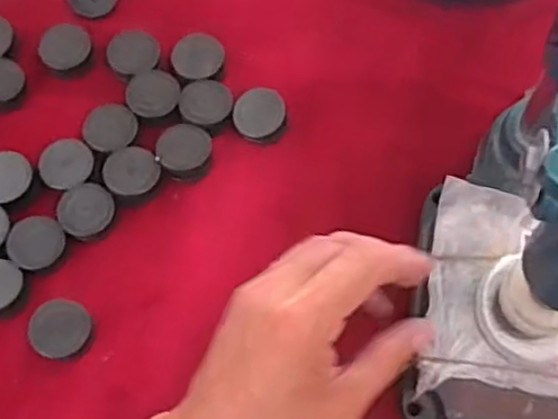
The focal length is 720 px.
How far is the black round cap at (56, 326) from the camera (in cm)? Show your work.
Endpoints: (26, 330), (94, 330)
True size ≈ 3.8 cm
Apparent size = 94 - 26 = 68 px
Depth = focal length * true size / apparent size = 720 * 3.8 / 68 = 40.2 cm
